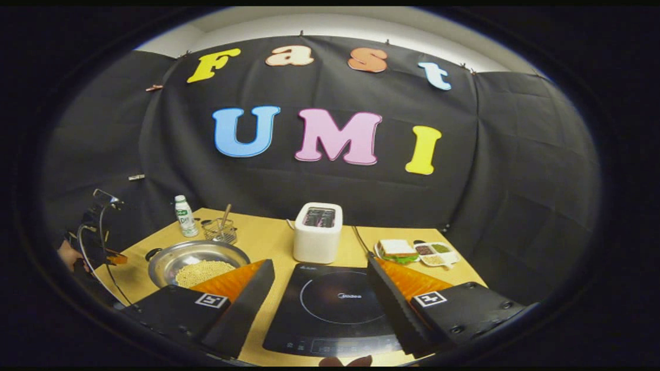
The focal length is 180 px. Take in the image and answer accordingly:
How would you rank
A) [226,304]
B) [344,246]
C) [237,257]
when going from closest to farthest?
[226,304], [237,257], [344,246]

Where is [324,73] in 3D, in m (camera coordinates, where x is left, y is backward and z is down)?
(0.013, -0.598, -0.541)

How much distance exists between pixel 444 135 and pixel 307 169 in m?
0.677

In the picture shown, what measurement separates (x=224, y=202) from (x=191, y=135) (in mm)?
450

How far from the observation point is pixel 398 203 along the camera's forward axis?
0.779 meters

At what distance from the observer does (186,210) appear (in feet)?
1.453

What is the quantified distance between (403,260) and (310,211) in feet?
1.086

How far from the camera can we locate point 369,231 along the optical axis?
2.233 ft

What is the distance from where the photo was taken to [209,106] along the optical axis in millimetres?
616

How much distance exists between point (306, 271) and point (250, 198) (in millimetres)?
542

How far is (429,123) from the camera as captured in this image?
66.1 cm

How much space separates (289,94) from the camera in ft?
2.063

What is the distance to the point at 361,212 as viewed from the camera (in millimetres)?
792

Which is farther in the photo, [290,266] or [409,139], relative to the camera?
[409,139]

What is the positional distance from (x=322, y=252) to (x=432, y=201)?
25.44 inches

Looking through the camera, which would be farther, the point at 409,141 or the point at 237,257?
the point at 409,141

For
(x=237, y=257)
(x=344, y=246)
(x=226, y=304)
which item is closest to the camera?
(x=226, y=304)

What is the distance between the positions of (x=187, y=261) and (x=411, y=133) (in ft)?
3.118

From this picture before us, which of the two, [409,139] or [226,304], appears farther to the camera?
[409,139]

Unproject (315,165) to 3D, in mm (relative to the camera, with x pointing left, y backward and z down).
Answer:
(58, -725, -94)

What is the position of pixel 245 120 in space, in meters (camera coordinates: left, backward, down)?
(0.357, -0.658, -0.331)

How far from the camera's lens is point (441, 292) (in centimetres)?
6.2

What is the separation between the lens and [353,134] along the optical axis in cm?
68.4
